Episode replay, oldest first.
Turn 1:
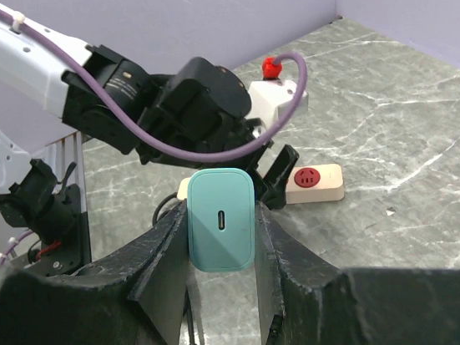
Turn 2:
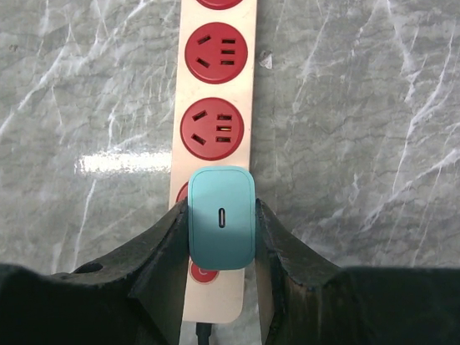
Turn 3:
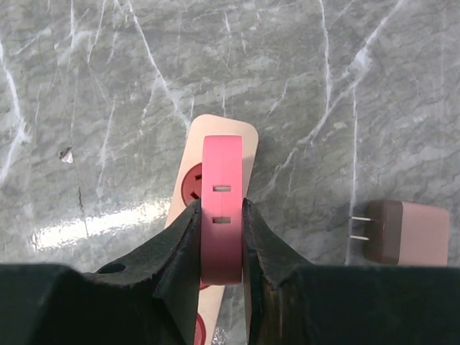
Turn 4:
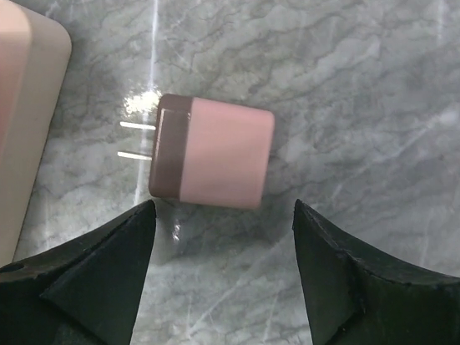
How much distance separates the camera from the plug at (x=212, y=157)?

0.124 m

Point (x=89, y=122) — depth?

0.149 m

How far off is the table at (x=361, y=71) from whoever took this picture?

0.144 m

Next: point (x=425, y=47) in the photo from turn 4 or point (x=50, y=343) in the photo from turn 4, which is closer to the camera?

Point (x=50, y=343) in the photo from turn 4

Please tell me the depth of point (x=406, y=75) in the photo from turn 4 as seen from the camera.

0.144 m

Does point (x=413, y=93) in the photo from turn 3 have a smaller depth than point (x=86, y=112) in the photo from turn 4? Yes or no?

No

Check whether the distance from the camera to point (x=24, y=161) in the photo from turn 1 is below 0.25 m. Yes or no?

No

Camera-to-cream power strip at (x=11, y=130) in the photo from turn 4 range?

0.126 m

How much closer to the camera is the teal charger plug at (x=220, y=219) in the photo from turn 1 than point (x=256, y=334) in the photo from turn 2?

0.079 m

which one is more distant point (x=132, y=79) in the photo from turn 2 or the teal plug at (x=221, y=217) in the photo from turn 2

Point (x=132, y=79) in the photo from turn 2

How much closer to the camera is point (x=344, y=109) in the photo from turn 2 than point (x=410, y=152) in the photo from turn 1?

0.265 m

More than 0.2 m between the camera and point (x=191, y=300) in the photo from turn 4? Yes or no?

No

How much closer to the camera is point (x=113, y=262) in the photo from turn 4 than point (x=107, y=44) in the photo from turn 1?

0.589 m

